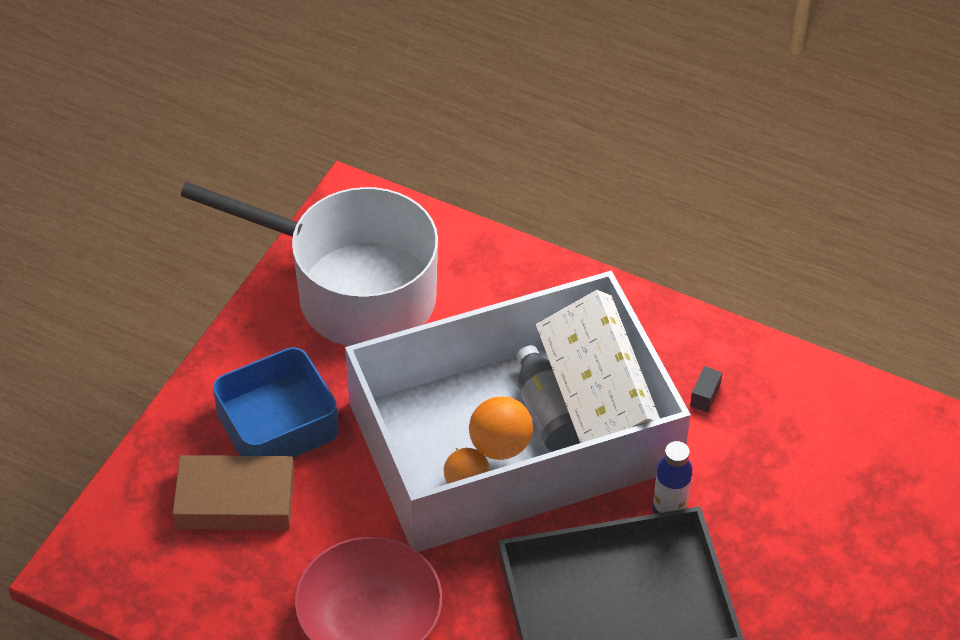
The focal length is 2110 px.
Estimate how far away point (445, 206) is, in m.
3.100
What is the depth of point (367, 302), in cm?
285.0
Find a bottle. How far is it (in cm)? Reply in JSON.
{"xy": [545, 400], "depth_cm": 279.4}
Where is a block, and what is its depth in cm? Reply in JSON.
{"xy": [706, 389], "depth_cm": 284.9}
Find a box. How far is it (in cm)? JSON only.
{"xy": [234, 492], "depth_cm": 273.4}
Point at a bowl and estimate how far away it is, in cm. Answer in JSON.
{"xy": [368, 592], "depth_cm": 267.5}
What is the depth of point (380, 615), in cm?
265.4
